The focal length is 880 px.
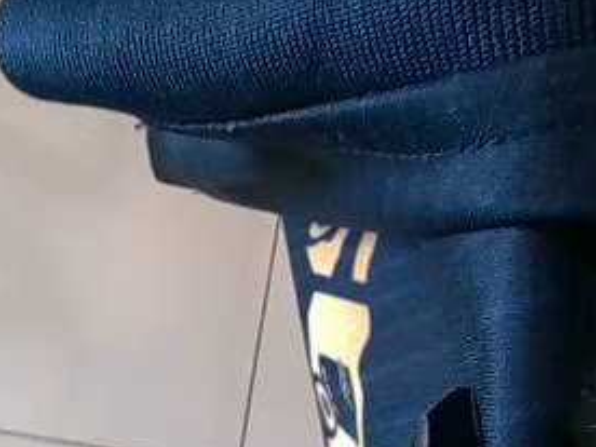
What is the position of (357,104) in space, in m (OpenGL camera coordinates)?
(0.007, 0.014, -0.106)

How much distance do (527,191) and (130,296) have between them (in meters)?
0.852

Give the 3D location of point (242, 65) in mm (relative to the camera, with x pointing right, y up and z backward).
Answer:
(-7, 20, -116)

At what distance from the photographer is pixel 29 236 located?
3.140 feet

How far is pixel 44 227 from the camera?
3.133 feet

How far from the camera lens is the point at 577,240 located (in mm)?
94

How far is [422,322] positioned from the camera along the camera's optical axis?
0.376 feet

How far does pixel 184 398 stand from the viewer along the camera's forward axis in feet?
2.889

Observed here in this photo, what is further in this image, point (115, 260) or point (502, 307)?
point (115, 260)

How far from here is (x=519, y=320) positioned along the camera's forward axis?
8.9 centimetres

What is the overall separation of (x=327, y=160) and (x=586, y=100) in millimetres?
38

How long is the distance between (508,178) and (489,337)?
17mm

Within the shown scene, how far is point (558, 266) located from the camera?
0.091 metres

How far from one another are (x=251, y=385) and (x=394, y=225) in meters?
0.778

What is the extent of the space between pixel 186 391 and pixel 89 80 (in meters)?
0.775

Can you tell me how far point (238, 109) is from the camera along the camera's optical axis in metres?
0.121

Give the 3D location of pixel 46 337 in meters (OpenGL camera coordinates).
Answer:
(-0.251, -0.118, -0.926)

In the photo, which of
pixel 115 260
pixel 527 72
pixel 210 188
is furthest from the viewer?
pixel 115 260

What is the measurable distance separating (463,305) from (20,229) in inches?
36.01

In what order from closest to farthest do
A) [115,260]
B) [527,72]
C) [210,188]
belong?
[527,72]
[210,188]
[115,260]

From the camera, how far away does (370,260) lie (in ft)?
0.448
